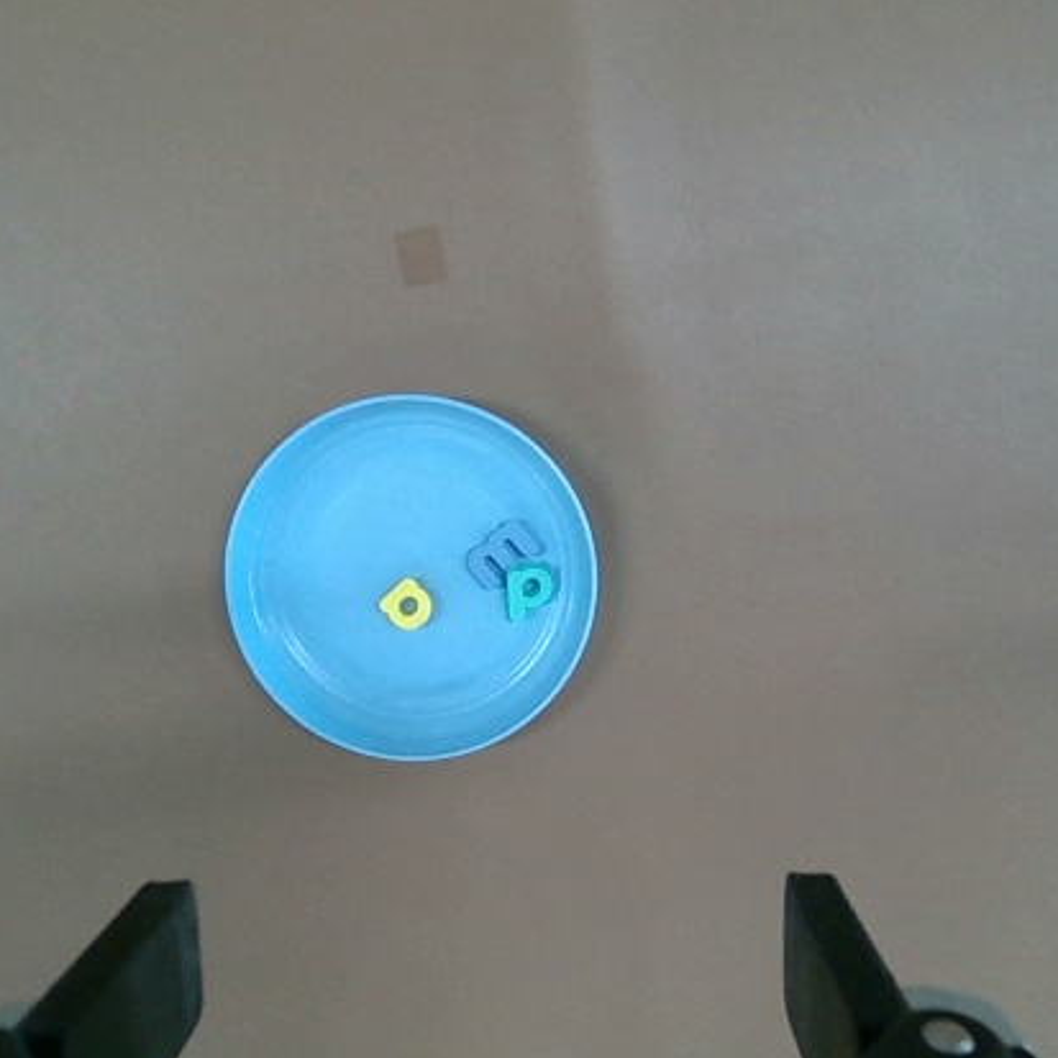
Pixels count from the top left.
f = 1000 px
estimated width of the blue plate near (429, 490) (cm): 19.6
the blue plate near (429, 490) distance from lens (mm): 542
